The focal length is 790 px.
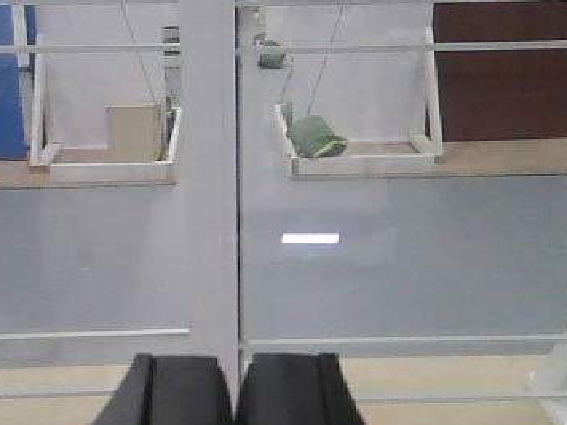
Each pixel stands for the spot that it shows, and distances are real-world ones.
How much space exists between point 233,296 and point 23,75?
46.1cm

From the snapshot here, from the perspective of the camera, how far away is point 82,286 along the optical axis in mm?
1265

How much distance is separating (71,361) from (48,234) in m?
0.23

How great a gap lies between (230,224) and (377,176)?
235mm

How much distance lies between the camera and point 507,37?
1156 millimetres

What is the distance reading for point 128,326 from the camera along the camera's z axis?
4.246 feet

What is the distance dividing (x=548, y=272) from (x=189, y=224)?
1.888 feet

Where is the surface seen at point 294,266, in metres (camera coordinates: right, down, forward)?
(0.018, 0.085, 1.253)

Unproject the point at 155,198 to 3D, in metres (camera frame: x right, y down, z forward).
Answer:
(-0.198, -0.021, 1.218)

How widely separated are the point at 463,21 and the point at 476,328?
492 mm

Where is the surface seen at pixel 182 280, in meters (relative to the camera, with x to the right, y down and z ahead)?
(-0.161, 0.109, 1.260)

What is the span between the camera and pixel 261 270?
1253 mm

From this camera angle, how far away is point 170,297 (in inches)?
50.35

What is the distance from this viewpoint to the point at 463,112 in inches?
46.85

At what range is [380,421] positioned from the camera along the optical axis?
1.34 m

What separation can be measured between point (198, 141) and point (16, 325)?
0.45m

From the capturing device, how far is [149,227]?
1236 mm

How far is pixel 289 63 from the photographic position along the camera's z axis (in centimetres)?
114.8
